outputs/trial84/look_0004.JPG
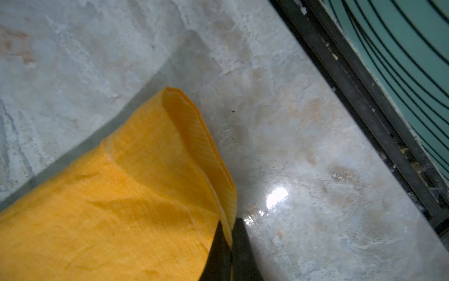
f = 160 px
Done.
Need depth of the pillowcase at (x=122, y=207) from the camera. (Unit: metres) approx. 0.10 m
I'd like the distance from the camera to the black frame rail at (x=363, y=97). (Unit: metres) approx. 0.11 m
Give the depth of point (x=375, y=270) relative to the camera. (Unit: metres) approx. 0.13 m
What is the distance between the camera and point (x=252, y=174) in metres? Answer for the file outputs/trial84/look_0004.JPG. approx. 0.11 m
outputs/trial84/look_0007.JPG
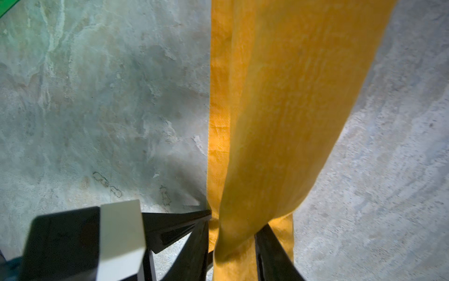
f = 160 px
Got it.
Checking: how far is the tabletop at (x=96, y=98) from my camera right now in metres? approx. 0.20 m
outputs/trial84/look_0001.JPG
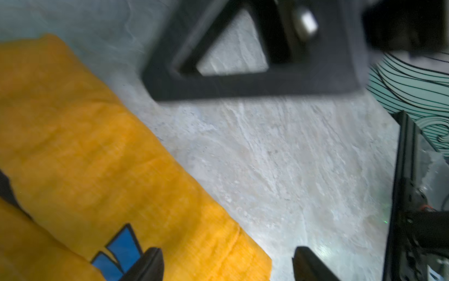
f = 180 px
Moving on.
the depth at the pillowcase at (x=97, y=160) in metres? approx. 0.14 m
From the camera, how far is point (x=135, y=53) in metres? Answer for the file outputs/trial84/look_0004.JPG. approx. 0.10 m
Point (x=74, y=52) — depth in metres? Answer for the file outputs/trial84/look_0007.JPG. approx. 0.19 m
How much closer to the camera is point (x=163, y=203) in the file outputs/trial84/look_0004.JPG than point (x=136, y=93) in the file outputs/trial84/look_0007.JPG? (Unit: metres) 0.08 m
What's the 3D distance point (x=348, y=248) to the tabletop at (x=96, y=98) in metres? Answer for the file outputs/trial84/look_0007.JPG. approx. 0.34 m
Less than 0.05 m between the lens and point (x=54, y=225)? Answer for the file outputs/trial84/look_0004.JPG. no
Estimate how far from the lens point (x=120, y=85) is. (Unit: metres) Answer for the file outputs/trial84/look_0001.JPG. approx. 0.22 m
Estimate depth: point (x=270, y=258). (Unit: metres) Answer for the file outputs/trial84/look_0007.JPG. approx. 0.07 m
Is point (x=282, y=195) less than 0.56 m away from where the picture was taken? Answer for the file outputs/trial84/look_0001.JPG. yes
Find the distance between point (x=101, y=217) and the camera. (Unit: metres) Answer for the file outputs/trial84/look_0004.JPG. approx. 0.10 m
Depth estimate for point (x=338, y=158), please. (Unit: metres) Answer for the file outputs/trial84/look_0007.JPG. approx. 0.15 m
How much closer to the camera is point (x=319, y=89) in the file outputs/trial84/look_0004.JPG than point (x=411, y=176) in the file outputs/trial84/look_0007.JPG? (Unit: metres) 0.03 m
